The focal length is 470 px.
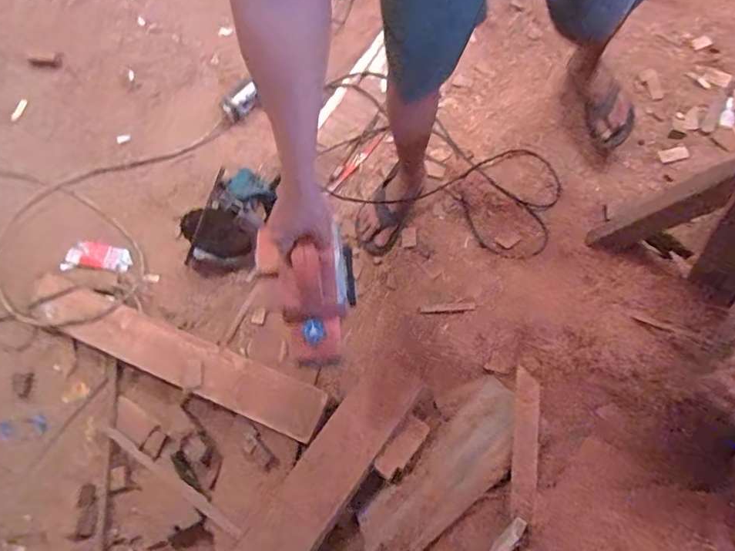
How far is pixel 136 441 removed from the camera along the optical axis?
111.9 cm

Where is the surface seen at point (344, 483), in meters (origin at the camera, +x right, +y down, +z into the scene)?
(-0.044, 0.394, 0.900)

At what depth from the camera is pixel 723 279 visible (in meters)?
0.855

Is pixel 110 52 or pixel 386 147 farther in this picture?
pixel 110 52

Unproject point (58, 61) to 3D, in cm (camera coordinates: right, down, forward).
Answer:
(-95.6, -66.4, 145.5)

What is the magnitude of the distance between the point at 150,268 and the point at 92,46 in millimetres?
795

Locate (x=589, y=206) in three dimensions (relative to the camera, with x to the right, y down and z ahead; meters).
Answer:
(0.596, -0.185, 1.265)

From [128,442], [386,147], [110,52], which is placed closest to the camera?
[128,442]

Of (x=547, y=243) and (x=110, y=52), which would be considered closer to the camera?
(x=547, y=243)

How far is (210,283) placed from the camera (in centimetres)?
121.9

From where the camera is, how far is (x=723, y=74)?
1429 mm

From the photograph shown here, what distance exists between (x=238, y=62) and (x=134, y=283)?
726 millimetres

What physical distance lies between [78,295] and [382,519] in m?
0.914

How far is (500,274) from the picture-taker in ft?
3.825

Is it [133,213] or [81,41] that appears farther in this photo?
[81,41]

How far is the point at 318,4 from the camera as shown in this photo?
412 mm

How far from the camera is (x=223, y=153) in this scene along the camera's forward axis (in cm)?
132.5

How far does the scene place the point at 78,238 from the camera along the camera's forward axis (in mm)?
1278

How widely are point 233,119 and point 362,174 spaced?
40.8cm

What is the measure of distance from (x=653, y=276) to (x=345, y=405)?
0.696 m

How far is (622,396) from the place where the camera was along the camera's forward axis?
87.7 cm

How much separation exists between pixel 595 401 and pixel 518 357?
0.591ft

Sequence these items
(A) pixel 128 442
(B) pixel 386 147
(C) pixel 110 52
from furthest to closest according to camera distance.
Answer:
1. (C) pixel 110 52
2. (B) pixel 386 147
3. (A) pixel 128 442
